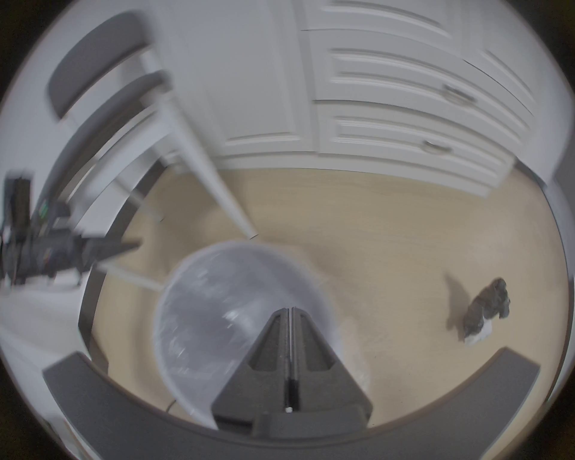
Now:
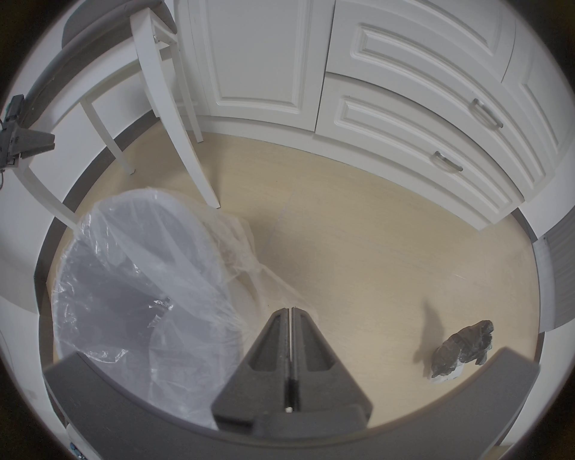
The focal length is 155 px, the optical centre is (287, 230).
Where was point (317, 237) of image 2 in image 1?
[342, 241]
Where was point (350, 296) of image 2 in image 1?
[381, 283]
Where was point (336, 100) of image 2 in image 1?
[329, 121]
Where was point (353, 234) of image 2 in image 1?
[371, 232]
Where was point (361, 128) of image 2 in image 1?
[356, 139]
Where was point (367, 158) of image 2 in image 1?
[368, 161]
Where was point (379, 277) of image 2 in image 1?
[402, 262]
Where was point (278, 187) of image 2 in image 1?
[300, 207]
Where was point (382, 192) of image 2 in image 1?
[388, 187]
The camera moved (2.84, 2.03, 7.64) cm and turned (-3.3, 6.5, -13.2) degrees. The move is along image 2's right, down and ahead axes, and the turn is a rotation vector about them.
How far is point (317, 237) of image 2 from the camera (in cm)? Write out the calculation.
Match in image 1: (342, 241)
Lens distortion: small
Corrected for the turn = (342, 241) rotated by (3.3, -6.5, 13.2) degrees = (320, 242)
Parallax in y = 242 - 237 = 5 px, too small to triangulate
Estimated depth ≈ 35.8 cm
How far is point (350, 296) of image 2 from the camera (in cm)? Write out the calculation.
Match in image 1: (381, 283)
Lens distortion: too large to triangulate
Estimated depth ≈ 29.6 cm
